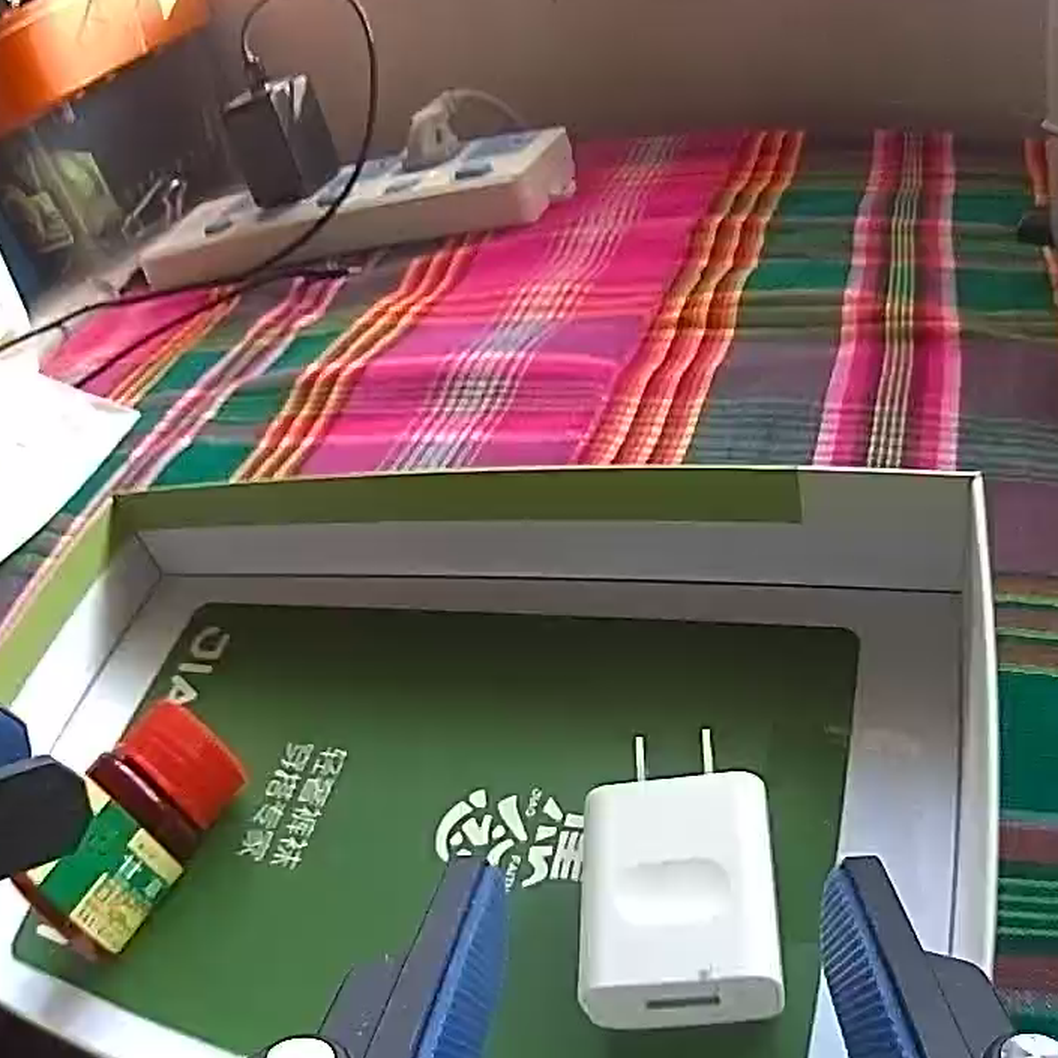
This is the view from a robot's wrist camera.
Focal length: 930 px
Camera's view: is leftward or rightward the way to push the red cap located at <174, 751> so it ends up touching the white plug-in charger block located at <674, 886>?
Rightward.

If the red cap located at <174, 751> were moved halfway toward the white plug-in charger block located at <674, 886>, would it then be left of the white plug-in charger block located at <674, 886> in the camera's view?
Yes.

